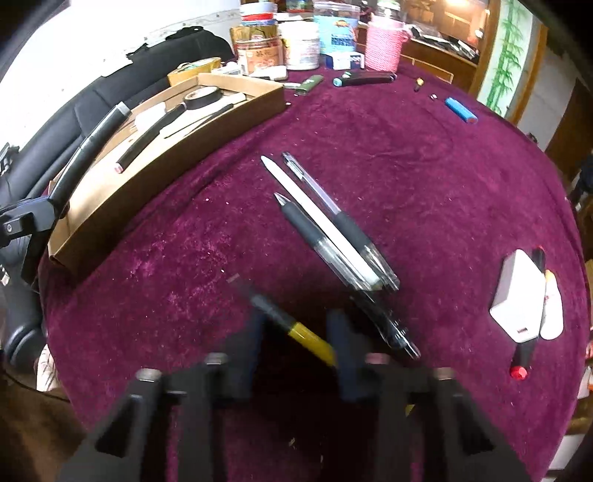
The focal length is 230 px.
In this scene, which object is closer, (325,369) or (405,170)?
(325,369)

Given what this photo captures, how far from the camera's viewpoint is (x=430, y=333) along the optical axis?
0.116 meters

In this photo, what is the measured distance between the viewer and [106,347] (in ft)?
0.374

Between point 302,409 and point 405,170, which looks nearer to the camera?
point 302,409

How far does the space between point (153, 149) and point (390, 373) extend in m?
0.302

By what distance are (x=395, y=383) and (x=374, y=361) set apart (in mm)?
13

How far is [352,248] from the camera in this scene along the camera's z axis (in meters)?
0.136

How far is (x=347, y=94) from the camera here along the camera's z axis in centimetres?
26.8

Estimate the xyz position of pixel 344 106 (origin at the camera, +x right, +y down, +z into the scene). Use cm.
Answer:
(6.7, -19.5, 24.6)

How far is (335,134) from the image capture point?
0.211 meters

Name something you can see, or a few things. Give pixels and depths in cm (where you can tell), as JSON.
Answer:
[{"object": "white charger", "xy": [519, 296]}, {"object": "box", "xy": [185, 148], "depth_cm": 17.0}, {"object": "red-tipped marker", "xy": [525, 352]}]

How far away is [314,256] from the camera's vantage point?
5.70 inches

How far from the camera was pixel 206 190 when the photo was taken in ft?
0.579

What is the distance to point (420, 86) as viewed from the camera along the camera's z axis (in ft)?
1.048

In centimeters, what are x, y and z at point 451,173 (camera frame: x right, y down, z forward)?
(16.7, -8.7, 18.6)

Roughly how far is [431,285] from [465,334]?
44mm

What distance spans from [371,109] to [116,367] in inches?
14.97
